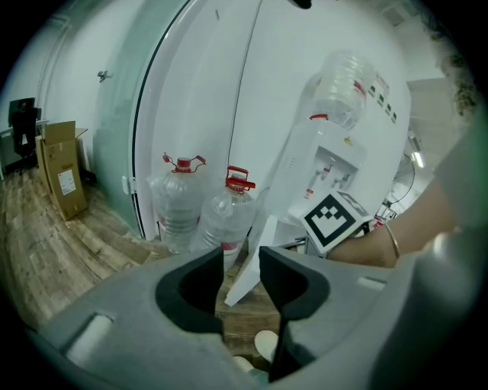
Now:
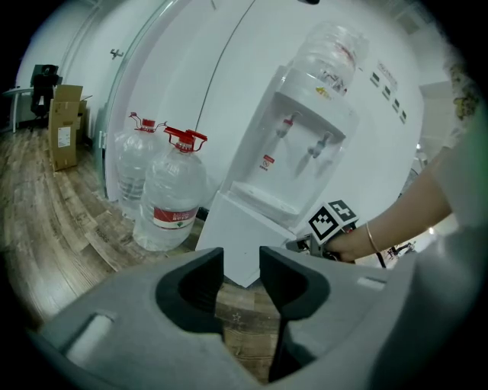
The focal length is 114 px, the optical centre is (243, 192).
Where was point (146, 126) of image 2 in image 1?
[182, 166]
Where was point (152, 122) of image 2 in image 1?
[188, 162]
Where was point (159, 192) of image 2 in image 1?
[228, 231]
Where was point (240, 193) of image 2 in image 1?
[294, 219]
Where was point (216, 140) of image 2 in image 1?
[249, 168]
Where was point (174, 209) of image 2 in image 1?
[239, 239]
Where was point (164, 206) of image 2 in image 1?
[231, 240]
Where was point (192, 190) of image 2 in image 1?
[250, 221]
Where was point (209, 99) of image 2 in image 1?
[236, 129]
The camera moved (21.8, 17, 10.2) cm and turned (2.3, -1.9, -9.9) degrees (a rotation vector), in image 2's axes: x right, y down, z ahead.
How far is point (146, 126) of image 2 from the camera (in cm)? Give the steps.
In image 1: (182, 166)
Lens distortion: too large to triangulate
Estimated depth ≈ 38.9 cm
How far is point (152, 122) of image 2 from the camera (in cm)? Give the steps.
In image 1: (188, 162)
Lens distortion: too large to triangulate
Estimated depth ≈ 40.5 cm
